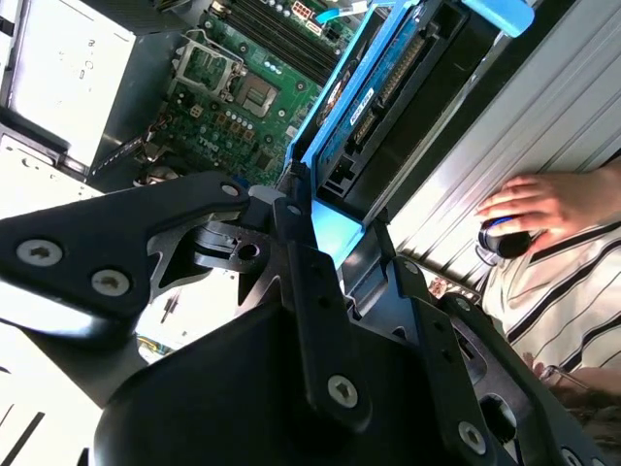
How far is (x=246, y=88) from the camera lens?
0.445 m

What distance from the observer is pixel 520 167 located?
1.633 feet

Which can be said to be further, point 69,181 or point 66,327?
point 69,181

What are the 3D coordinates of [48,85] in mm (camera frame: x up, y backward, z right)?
(122, -317, -218)

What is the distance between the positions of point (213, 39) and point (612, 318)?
2.242 feet

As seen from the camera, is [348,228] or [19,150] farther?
[19,150]

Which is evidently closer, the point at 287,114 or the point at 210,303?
the point at 287,114

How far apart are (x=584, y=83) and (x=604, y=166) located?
11.5 centimetres

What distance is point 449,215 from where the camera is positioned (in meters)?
0.537

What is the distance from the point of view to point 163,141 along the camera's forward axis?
475 mm

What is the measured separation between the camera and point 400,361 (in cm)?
8.6

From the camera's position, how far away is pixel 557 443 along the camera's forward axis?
0.263 feet

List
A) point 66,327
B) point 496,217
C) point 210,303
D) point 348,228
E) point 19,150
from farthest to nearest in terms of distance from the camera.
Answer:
point 210,303 > point 496,217 > point 19,150 > point 348,228 > point 66,327

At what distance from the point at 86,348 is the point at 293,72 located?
0.423m

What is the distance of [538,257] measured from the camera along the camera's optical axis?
58.5 cm

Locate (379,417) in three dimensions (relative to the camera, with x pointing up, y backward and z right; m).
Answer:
(-0.034, -0.070, 0.013)

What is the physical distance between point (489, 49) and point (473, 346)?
9.4cm

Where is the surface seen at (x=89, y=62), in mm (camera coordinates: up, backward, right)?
(137, -307, -177)

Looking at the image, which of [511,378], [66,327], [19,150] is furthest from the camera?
[19,150]

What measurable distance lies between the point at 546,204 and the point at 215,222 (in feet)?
1.575

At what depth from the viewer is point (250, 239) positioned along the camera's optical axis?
11.3 centimetres

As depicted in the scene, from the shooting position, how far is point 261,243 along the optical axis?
0.113m

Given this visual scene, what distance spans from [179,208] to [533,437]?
9.6cm
